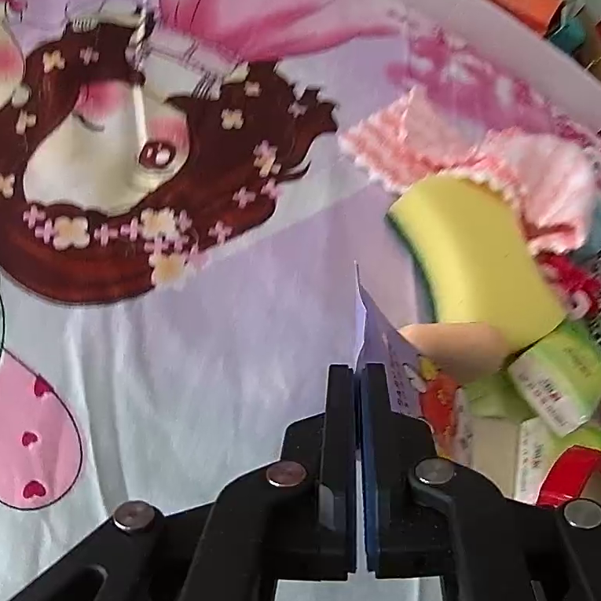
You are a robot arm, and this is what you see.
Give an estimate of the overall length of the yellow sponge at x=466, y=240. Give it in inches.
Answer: about 3.8in
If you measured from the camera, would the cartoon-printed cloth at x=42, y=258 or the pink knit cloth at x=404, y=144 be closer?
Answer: the cartoon-printed cloth
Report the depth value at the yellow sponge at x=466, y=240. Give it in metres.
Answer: about 0.232m
